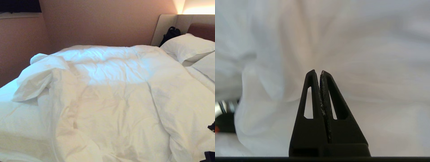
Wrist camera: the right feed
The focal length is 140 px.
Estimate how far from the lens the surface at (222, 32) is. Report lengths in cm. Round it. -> 20cm
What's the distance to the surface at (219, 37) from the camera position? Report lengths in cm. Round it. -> 20cm
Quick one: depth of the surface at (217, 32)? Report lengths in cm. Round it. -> 20cm
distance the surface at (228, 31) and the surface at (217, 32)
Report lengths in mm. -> 23mm
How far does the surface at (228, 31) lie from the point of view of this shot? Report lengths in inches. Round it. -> 8in
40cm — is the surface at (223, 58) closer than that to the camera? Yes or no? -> Yes
